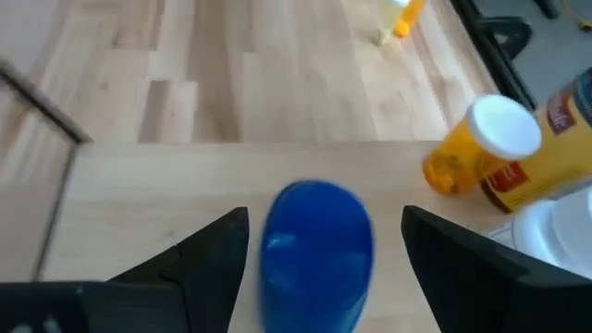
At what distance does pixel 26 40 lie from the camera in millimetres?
286

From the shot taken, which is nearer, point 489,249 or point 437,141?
point 489,249

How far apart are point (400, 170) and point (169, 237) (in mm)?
170

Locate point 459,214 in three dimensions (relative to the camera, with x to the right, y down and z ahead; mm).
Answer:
(117, 35, 222)

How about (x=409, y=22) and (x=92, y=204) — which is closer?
(x=92, y=204)

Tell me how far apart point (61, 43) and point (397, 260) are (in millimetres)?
364

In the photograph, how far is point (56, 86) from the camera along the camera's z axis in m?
0.268

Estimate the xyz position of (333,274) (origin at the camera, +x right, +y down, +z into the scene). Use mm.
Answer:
(10, 34, 96)

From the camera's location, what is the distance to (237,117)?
28.5cm

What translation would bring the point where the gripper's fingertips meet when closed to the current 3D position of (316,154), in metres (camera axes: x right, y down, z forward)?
(0.001, -0.028, 0.119)

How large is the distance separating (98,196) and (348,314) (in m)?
0.168

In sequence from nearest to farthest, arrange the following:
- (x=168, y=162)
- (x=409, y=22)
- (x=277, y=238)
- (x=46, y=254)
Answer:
(x=277, y=238) → (x=46, y=254) → (x=168, y=162) → (x=409, y=22)

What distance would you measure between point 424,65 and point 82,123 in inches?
14.68

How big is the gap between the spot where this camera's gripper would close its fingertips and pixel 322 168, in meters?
0.115

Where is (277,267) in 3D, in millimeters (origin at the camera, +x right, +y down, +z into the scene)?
(-8, 31, 94)

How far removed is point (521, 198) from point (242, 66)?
0.277m

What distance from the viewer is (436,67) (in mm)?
378

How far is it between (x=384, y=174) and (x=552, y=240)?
0.108 metres

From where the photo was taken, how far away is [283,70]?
328 mm

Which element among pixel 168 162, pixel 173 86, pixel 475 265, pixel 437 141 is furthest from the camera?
pixel 173 86

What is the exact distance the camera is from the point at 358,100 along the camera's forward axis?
325mm

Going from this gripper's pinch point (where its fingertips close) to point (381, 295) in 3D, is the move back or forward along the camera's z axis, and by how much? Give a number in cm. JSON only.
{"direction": "forward", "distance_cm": 7.6}

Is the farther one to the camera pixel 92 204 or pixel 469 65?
pixel 469 65

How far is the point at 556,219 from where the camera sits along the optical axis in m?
0.143

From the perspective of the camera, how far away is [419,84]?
35.6 cm

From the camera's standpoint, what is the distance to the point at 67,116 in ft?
0.837

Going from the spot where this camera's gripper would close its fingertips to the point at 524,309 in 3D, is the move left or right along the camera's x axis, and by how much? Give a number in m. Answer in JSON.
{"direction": "right", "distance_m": 0.031}
